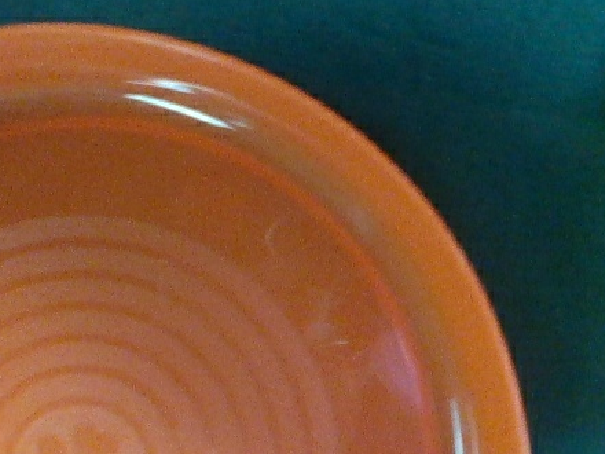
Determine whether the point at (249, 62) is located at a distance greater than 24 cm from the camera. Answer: No.
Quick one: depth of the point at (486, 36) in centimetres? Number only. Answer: 18.2
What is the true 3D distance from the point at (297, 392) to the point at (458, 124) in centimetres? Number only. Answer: 6.8
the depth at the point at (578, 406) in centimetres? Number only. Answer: 18.2
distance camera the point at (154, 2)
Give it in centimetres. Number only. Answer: 18.2
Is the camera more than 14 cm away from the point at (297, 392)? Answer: Yes.
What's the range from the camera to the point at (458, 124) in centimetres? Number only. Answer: 18.2
